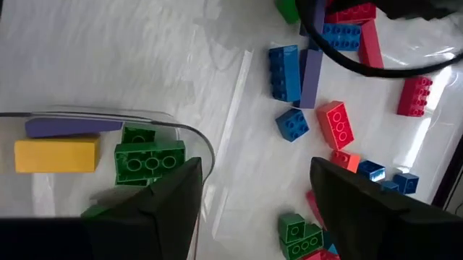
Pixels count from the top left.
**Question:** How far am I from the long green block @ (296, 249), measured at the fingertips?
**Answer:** Approximately 318 mm

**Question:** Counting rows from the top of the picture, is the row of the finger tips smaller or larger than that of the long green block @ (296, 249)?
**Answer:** Smaller

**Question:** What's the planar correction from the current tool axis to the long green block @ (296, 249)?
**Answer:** Right by 90 mm / down by 246 mm

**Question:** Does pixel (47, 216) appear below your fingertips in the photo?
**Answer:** Yes

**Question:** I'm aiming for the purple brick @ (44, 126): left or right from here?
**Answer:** Left

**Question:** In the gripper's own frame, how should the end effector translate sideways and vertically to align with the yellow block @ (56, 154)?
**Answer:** Left by 168 mm / down by 39 mm

